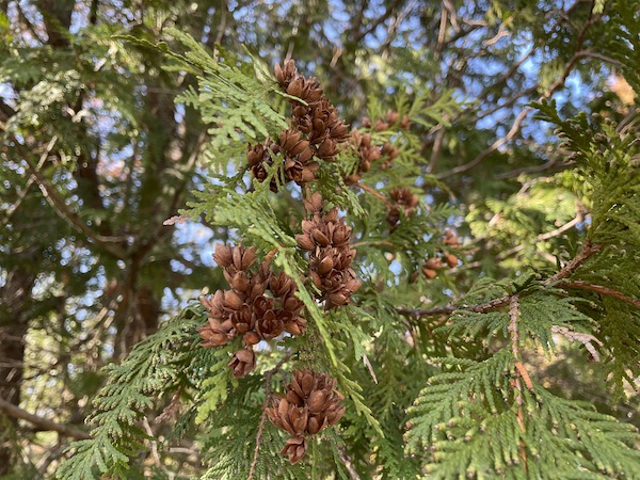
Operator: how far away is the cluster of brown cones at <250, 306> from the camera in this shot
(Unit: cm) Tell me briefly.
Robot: 18.1 centimeters.
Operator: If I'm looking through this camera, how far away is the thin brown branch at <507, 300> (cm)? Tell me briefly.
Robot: About 21.5 centimeters from the camera.
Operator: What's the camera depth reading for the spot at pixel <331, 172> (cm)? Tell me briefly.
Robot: I'd estimate 22.8 centimeters.
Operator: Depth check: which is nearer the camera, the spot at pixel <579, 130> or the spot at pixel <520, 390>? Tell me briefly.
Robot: That's the spot at pixel <520, 390>.
